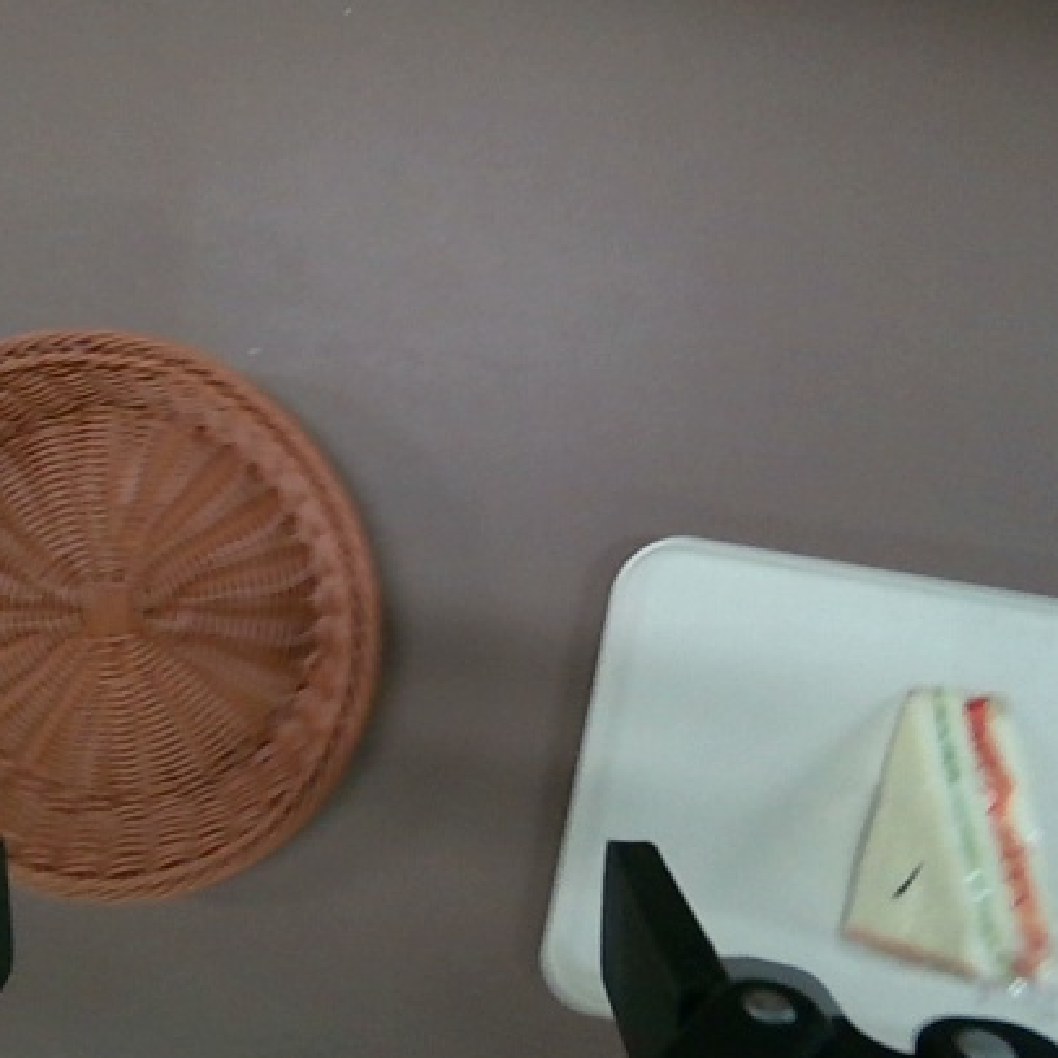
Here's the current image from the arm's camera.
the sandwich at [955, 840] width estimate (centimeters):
8.4
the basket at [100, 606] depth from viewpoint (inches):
21.7
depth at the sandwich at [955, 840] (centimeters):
53.3
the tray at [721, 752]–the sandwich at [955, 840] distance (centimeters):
13.1
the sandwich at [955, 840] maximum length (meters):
0.144
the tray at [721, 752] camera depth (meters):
0.541
